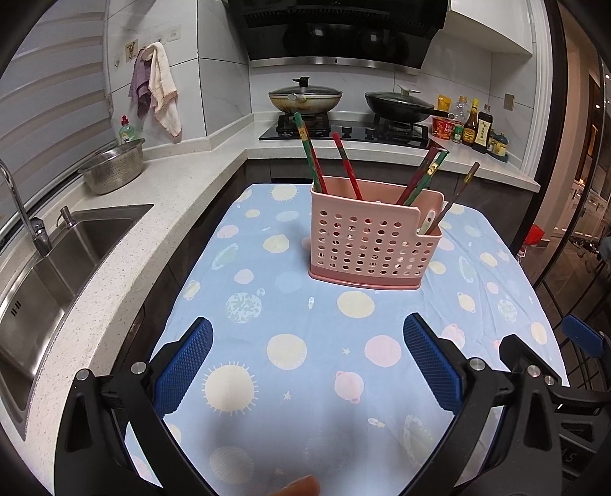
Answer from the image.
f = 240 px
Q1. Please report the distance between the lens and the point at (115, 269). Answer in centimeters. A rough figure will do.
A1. approx. 29 cm

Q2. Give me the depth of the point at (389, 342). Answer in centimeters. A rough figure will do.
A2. approx. 27 cm

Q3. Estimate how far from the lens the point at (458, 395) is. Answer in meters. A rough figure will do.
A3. approx. 0.05 m

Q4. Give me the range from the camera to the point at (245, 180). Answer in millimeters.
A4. approx. 791 mm

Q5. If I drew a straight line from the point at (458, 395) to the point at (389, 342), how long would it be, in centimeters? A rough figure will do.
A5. approx. 24 cm

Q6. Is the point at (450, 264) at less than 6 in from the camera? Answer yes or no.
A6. no

